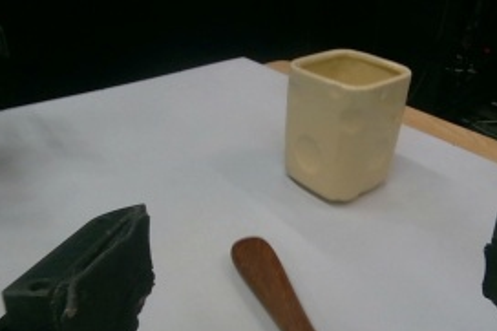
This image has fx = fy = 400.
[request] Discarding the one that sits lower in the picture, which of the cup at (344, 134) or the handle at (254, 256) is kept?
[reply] the cup
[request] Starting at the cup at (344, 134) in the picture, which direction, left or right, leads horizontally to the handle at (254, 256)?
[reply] left
